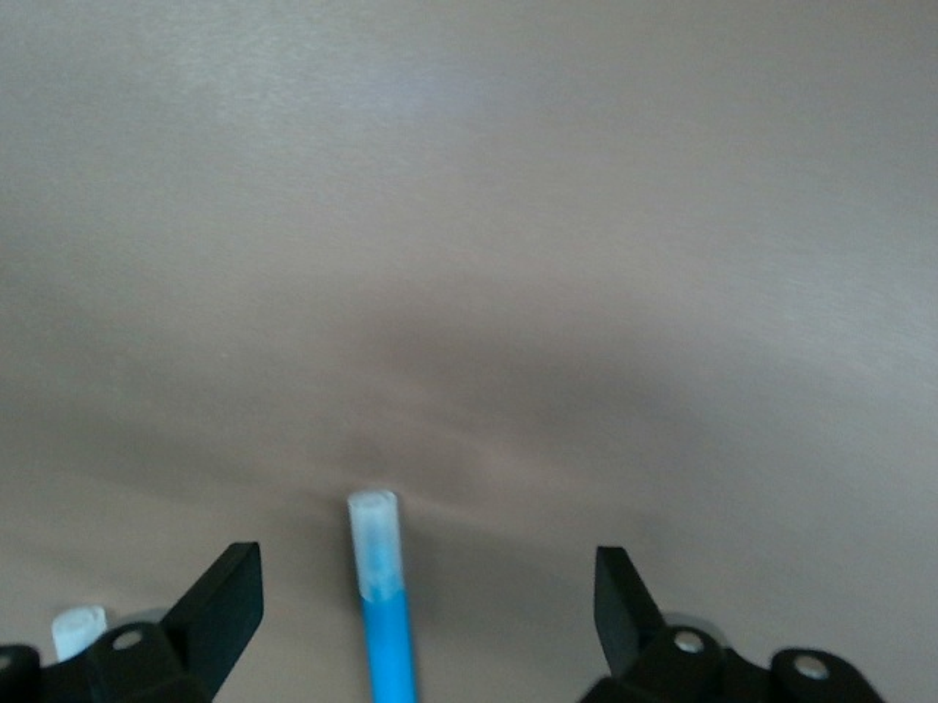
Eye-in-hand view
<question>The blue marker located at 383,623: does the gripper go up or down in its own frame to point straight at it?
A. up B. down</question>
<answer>B. down</answer>
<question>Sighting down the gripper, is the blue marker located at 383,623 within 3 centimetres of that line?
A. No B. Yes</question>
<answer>A. No</answer>
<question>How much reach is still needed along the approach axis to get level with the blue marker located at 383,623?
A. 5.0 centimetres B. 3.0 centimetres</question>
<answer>B. 3.0 centimetres</answer>
